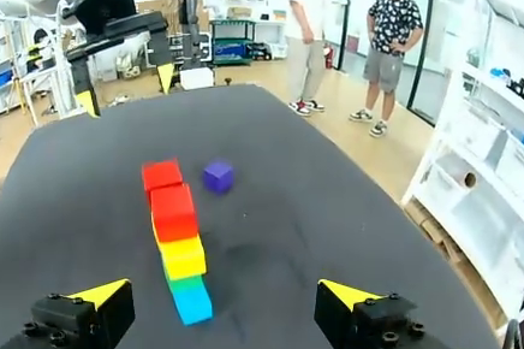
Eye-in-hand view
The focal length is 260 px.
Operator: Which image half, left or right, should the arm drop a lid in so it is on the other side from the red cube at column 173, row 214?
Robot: right
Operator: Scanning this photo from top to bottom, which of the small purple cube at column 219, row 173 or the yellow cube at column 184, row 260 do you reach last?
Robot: the yellow cube
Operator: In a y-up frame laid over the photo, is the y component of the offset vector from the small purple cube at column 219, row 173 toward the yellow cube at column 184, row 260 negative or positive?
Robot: negative
